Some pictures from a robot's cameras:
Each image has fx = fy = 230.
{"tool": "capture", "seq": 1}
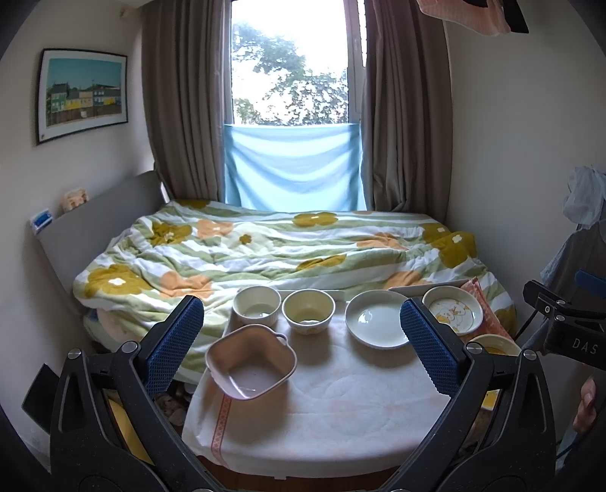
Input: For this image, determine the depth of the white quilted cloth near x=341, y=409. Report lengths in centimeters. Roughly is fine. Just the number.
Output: 33
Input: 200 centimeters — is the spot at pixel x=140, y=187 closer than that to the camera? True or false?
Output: True.
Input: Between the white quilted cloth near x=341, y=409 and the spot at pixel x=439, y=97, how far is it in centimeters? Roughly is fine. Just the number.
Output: 176
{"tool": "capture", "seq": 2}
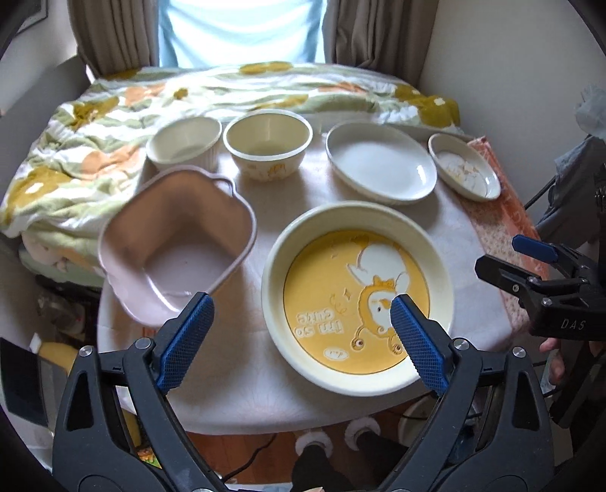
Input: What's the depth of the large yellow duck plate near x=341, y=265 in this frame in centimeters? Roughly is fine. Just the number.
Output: 24
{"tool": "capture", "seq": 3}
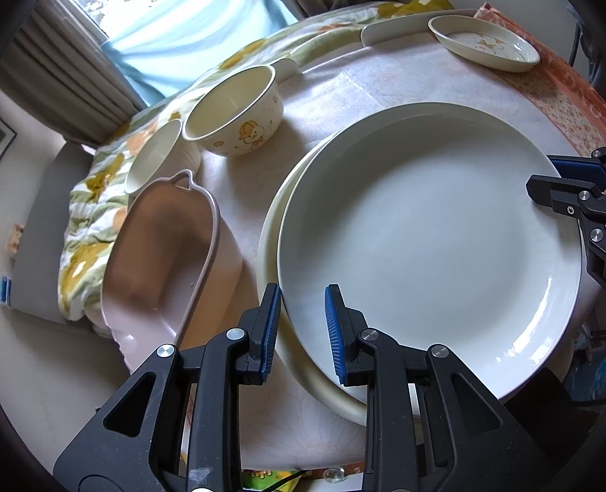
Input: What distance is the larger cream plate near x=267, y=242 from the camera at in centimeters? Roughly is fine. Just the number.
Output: 14
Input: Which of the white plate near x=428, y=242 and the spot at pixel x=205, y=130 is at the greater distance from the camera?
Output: spot at pixel x=205, y=130
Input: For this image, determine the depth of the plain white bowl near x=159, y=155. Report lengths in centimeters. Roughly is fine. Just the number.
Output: 29
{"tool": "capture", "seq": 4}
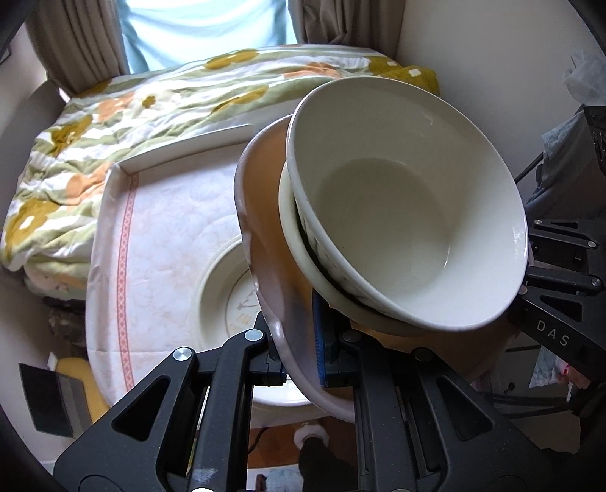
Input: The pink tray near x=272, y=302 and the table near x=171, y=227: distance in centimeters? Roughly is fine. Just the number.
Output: 29
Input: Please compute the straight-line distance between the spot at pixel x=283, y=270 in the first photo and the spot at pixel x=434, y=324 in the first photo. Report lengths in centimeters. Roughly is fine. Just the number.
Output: 100
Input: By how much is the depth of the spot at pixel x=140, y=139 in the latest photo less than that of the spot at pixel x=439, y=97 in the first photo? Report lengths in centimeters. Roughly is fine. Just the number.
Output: 54
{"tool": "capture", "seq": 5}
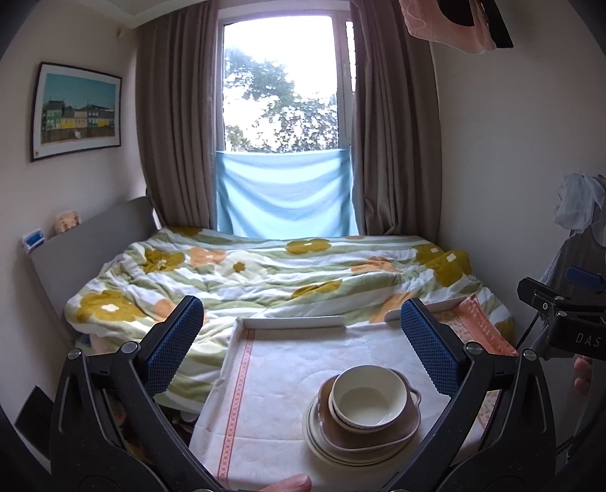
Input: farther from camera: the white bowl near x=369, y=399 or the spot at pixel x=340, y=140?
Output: spot at pixel x=340, y=140
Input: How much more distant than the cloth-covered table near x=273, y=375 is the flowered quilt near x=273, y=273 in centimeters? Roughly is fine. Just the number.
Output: 78
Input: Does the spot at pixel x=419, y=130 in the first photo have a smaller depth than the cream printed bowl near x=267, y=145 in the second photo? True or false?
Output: False.
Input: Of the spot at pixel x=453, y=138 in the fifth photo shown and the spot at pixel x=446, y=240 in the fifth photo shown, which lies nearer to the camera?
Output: spot at pixel x=453, y=138 in the fifth photo shown
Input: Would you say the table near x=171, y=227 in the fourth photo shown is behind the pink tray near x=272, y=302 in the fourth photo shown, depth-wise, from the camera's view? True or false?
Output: True.
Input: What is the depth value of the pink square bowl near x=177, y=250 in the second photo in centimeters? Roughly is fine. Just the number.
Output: 25
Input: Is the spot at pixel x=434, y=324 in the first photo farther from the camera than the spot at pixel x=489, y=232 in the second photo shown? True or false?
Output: False.
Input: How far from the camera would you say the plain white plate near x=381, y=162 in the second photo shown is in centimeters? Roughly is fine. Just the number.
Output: 37
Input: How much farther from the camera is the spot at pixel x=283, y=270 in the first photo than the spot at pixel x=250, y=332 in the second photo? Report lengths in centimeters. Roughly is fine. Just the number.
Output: 85
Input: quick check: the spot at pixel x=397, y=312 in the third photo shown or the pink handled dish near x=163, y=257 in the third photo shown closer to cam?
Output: spot at pixel x=397, y=312 in the third photo shown
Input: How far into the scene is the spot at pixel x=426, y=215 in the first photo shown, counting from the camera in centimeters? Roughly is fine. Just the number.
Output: 152
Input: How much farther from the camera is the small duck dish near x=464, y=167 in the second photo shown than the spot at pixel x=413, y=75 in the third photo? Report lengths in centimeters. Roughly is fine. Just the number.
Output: 19
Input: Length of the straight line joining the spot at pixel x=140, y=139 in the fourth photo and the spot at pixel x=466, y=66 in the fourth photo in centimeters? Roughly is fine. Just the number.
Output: 140
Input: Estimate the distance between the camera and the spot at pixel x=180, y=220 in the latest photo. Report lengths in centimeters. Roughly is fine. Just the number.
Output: 164
